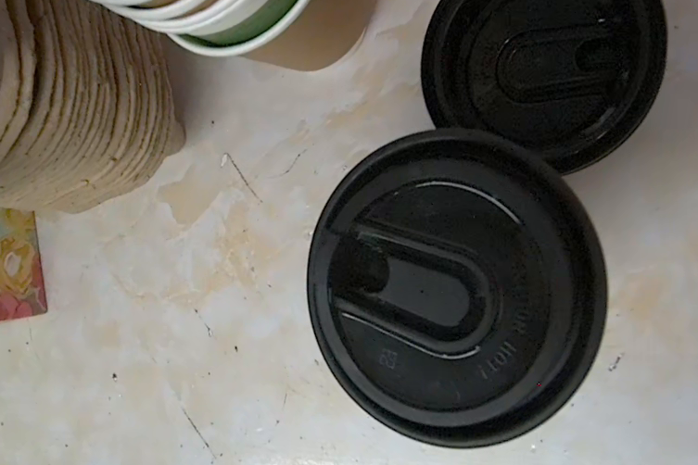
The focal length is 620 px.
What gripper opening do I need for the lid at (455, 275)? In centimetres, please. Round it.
8 centimetres
